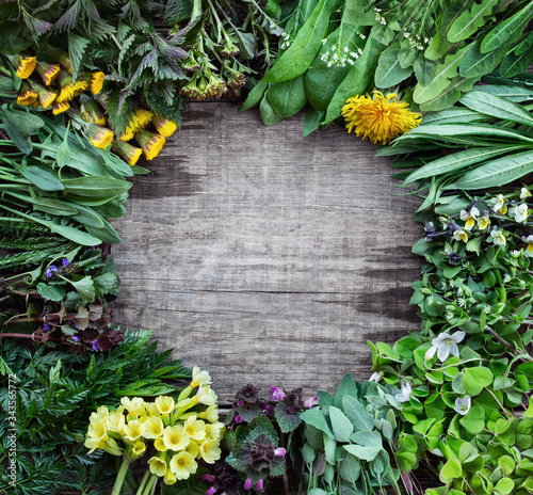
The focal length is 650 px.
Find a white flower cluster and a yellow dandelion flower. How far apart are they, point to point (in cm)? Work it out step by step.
White flower cluster: at (340, 56), depth ≈ 37.3 cm
Yellow dandelion flower: at (378, 116), depth ≈ 37.1 cm
Gap across the image ≈ 4.1 cm
Depth gap = 37.3 - 37.1 = 0.2 cm
Total distance = sqrt(gap across the image^2 + depth gap^2) = sqrt(4.1^2 + 0.2^2) = 4.1 cm
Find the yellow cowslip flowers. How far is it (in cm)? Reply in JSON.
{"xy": [162, 428], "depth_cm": 36.2}
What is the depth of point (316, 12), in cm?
37.3
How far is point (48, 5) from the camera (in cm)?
34.7
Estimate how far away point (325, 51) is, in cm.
37.7
